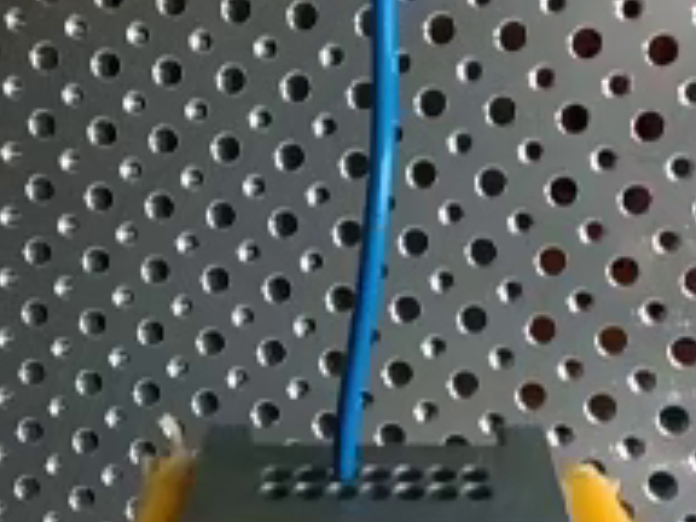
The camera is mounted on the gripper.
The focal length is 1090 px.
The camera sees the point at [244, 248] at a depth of 33 centimetres.
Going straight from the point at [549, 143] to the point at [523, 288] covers 4 centimetres.
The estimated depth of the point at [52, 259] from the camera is 35 centimetres.
